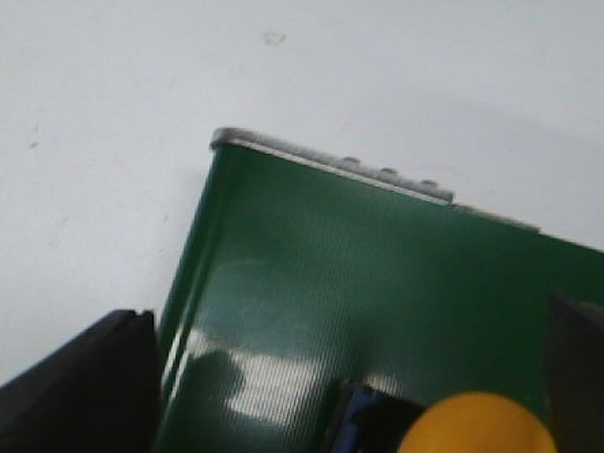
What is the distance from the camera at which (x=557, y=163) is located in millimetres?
303

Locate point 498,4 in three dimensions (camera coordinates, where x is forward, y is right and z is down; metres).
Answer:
(0.317, 0.096, -0.108)

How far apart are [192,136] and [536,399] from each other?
16.8cm

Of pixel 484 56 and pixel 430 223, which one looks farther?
pixel 484 56

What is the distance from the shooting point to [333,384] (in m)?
0.20

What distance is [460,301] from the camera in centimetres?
21.4

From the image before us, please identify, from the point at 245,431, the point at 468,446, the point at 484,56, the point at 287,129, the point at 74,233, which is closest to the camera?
the point at 468,446

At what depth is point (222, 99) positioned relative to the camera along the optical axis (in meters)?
0.29

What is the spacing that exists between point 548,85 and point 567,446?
0.791 feet

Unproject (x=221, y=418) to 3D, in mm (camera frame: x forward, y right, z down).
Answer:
(199, -23, 55)

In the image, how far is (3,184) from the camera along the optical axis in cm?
26.9

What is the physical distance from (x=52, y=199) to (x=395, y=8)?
0.566 ft

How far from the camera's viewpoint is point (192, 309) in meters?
0.20

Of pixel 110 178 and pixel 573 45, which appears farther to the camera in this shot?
pixel 573 45

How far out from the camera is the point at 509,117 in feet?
1.00

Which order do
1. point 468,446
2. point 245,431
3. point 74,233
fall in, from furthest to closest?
point 74,233
point 245,431
point 468,446

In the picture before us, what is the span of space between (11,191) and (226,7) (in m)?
0.12

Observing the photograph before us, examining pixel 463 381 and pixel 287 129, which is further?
pixel 287 129

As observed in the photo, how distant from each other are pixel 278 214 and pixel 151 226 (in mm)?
81

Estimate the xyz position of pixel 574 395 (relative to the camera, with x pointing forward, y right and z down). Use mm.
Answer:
(105, 43, 27)

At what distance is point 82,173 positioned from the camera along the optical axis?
273 mm

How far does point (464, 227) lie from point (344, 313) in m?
0.05

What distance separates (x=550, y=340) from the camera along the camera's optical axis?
0.380ft
